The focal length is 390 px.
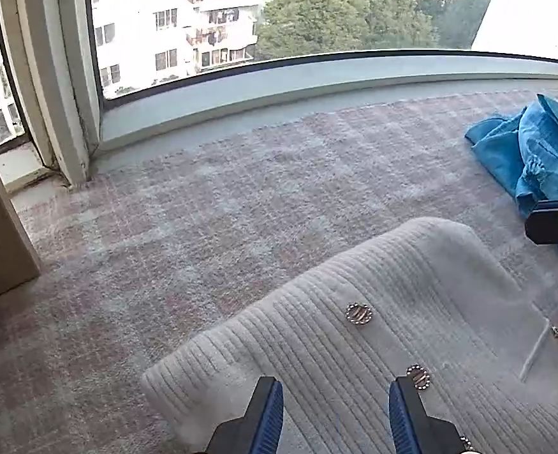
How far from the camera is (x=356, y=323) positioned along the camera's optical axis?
6.22 inches

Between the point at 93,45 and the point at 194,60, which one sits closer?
the point at 93,45

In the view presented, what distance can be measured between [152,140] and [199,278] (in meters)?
0.145

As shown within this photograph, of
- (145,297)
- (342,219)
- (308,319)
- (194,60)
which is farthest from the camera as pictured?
(194,60)

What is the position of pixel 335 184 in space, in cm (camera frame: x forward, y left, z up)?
(29.2, -4.1, 3.2)

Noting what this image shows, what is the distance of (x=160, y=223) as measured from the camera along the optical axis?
256 millimetres

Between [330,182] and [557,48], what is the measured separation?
63.8 centimetres

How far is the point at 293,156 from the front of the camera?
308 millimetres

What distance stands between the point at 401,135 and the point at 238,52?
17.3 cm

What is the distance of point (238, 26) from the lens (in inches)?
12.99

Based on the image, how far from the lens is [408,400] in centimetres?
9.3

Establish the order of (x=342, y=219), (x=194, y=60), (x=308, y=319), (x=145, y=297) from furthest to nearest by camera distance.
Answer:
(x=194, y=60) → (x=342, y=219) → (x=145, y=297) → (x=308, y=319)

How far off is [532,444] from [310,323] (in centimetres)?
11.7

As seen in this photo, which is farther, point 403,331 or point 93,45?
point 93,45

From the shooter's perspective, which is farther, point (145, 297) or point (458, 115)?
point (458, 115)

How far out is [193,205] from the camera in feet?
0.876

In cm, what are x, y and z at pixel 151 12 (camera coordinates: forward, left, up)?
(28.2, 11.1, 18.0)

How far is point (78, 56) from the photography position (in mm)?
234

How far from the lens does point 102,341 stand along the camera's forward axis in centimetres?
19.8

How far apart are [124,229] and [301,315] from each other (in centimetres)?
15.0

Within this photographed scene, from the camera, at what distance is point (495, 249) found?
0.859ft

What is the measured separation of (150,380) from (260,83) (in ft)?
0.927

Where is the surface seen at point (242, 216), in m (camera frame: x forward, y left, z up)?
(0.263, 0.024, 0.007)
